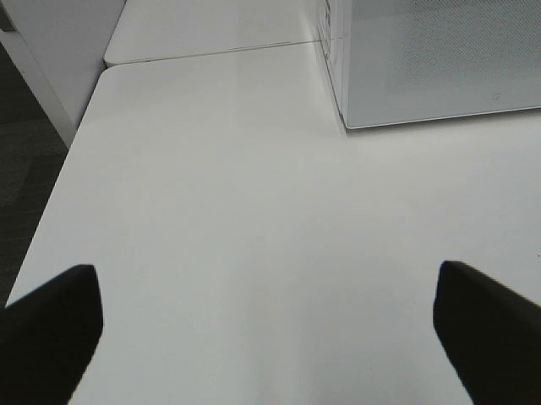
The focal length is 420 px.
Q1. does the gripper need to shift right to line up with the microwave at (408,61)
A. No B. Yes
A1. B

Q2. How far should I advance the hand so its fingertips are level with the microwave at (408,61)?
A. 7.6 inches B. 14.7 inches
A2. B

